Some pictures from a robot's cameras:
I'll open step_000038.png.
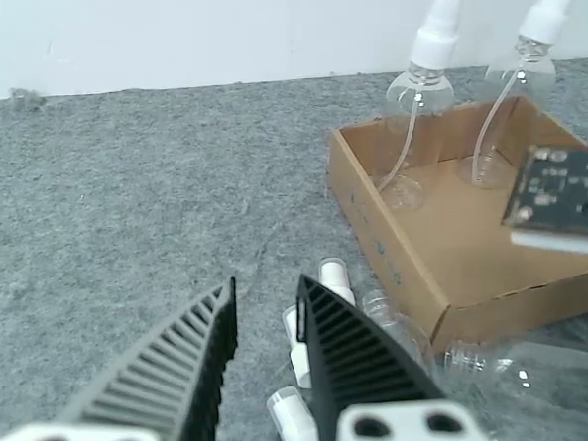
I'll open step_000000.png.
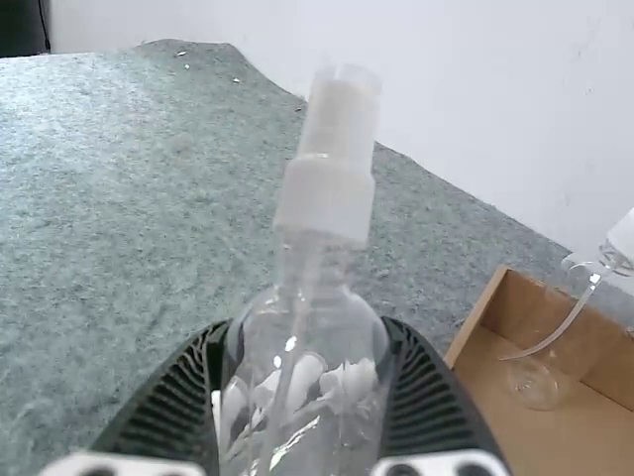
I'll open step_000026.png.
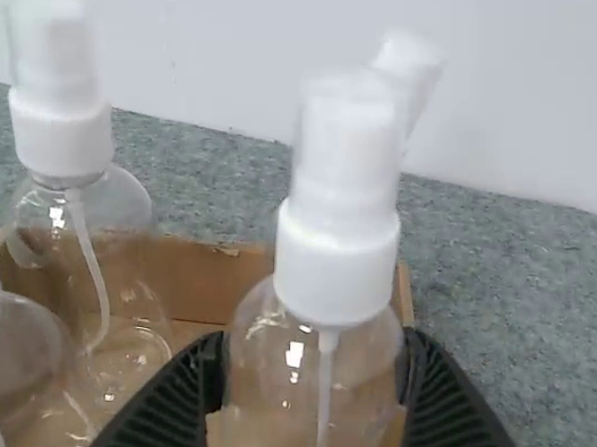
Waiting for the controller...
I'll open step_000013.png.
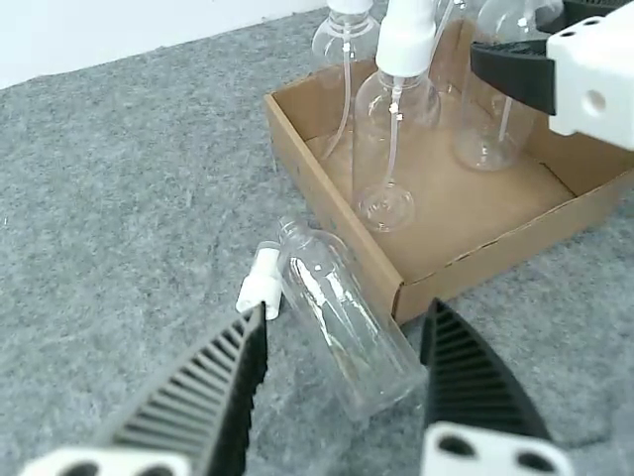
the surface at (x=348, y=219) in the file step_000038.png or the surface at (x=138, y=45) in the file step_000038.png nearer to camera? surface at (x=348, y=219) in the file step_000038.png
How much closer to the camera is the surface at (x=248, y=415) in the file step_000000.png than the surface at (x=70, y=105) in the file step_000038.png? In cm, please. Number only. 38.9
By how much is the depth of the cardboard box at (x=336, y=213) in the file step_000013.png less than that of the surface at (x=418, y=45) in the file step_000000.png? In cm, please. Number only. 21.7
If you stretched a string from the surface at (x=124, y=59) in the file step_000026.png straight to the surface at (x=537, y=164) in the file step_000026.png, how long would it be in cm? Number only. 28.2
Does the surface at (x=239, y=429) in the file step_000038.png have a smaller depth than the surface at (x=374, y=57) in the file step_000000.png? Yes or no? yes
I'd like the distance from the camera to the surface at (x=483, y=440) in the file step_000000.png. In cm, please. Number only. 8.1
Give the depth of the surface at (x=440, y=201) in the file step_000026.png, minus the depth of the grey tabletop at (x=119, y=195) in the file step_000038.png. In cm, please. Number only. -6.9
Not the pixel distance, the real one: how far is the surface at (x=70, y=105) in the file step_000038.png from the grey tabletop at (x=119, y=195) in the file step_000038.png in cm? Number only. 17.2
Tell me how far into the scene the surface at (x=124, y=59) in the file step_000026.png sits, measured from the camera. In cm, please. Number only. 35.1
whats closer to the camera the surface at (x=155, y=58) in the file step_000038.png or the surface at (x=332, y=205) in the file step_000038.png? surface at (x=332, y=205) in the file step_000038.png
